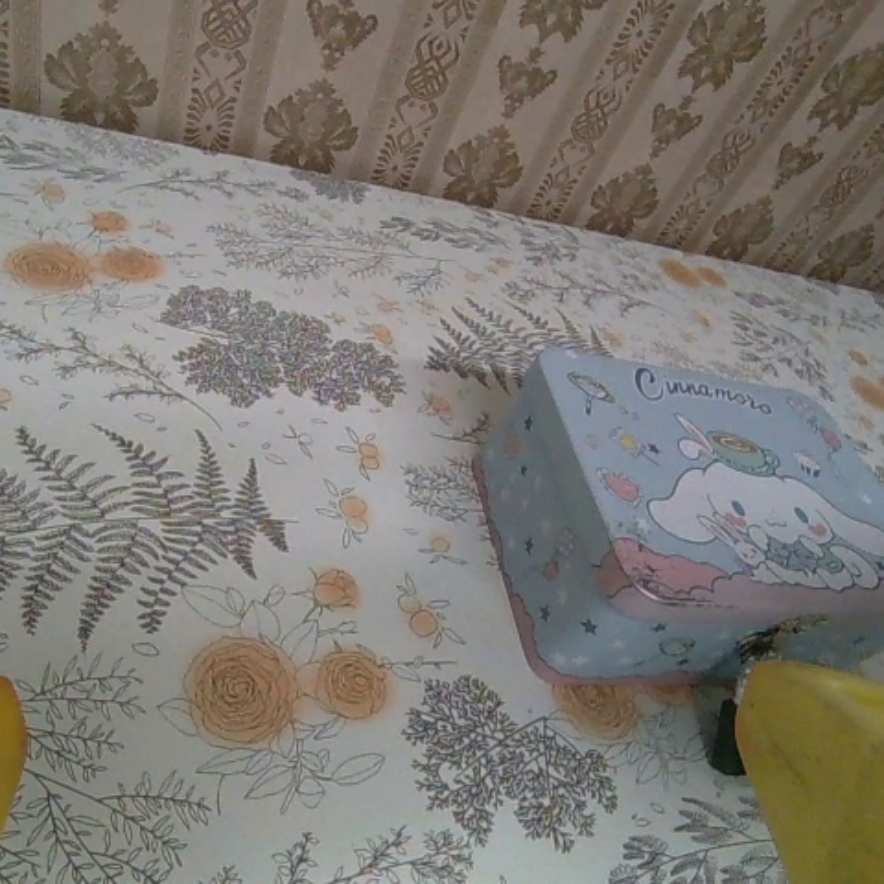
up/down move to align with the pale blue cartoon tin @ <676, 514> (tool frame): down: 3 in
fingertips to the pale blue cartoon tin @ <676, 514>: 9 in
